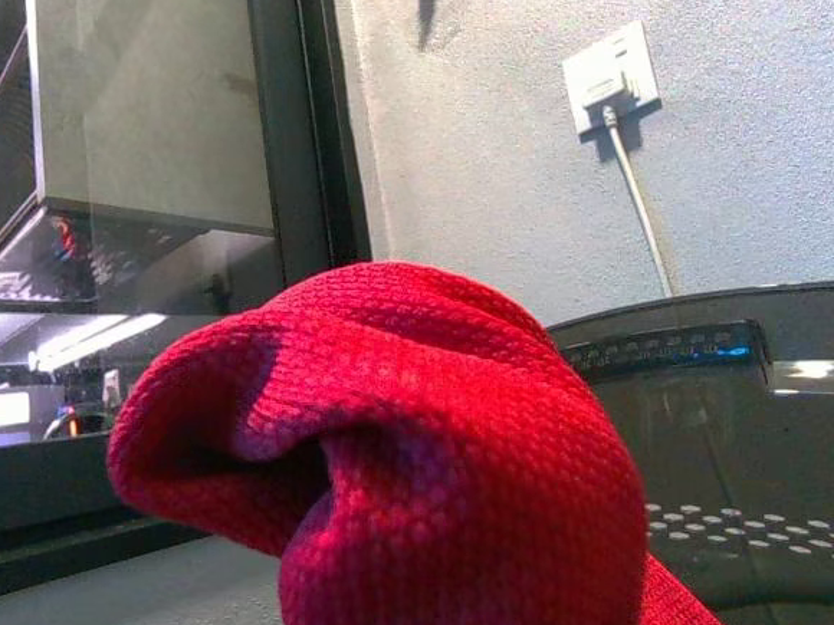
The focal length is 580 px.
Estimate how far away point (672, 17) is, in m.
0.544
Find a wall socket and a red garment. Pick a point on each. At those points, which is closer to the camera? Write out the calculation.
Wall socket: at (619, 61), depth ≈ 57.3 cm
Red garment: at (381, 509), depth ≈ 6.3 cm
Compare the depths: 6.3 < 57.3
Closer to the camera: red garment
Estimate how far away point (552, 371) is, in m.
0.070
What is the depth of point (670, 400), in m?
0.401
